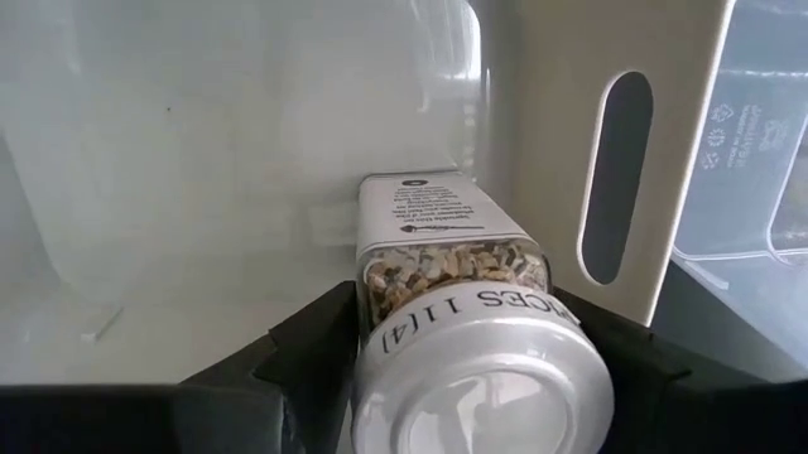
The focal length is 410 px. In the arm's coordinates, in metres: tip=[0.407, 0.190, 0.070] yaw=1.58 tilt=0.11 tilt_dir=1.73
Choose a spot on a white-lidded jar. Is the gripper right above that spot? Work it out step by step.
White-lidded jar: at (462, 322)
Going straight down, the gripper lands at: (445, 298)
Gap right in the image ≈ -0.005 m (measured parallel to the ground, though from here the point appears right of the landing spot)
Gap up in the image ≈ 0.017 m (measured parallel to the ground, though from here the point appears below the landing spot)
Image right, in the arm's axes = (cos(yaw), sin(yaw)) = (cos(1.58), sin(1.58)) = (-0.009, 1.000)
Image up, in the arm's axes = (-sin(yaw), cos(yaw)) = (-1.000, -0.009)
Move = gap right × image right + gap up × image up = -0.005 × (-0.009, 1.000) + 0.017 × (-1.000, -0.009) = (-0.017, -0.005) m
Goal = tip + move = (0.407, 0.190) + (-0.017, -0.005) = (0.390, 0.185) m
Distance to move = √((-0.017)² + (-0.005)²) = 0.018 m
Lined up (within 0.02 m)? 0.018 < 0.02, so yes
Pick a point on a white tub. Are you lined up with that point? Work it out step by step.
White tub: at (190, 177)
Going straight down, the gripper lands at: (445, 298)
Gap right in the image ≈ -0.083 m
Gap up in the image ≈ 0.022 m
Image right, in the arm's axes = (cos(yaw), sin(yaw)) = (cos(1.58), sin(1.58)) = (-0.009, 1.000)
Image up, in the arm's axes = (-sin(yaw), cos(yaw)) = (-1.000, -0.009)
Move = gap right × image right + gap up × image up = -0.083 × (-0.009, 1.000) + 0.022 × (-1.000, -0.009) = (-0.021, -0.083) m
Goal = tip + move = (0.407, 0.190) + (-0.021, -0.083) = (0.386, 0.107) m
Distance to move = √((-0.021)² + (-0.083)²) = 0.086 m
Lined up (within 0.02 m)? 0.086 ≥ 0.02, so no
